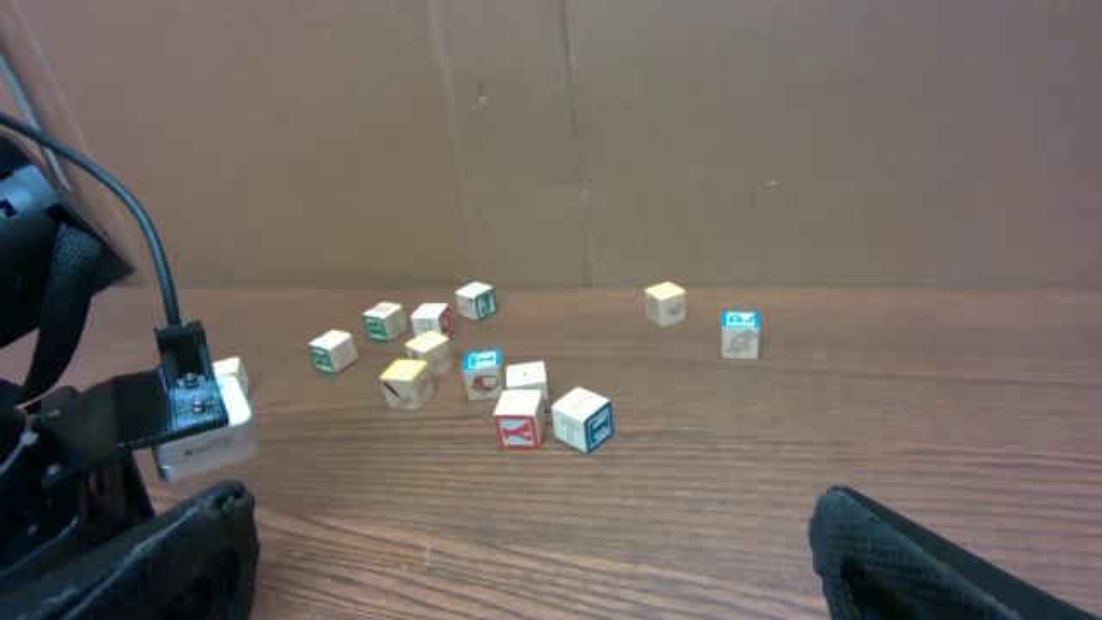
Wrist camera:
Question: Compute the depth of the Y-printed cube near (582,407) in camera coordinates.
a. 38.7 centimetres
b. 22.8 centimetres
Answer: a

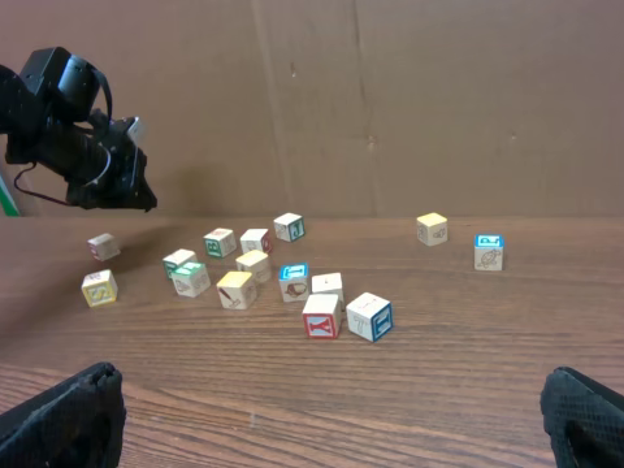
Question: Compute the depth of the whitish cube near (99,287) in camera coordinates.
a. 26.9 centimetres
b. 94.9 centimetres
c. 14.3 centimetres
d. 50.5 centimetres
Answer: d

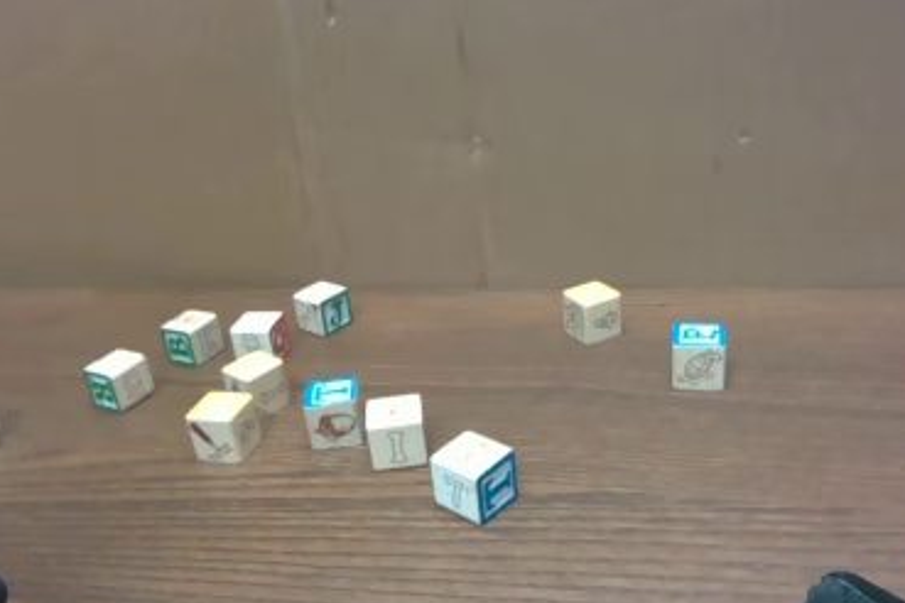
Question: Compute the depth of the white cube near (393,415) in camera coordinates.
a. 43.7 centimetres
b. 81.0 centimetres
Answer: a

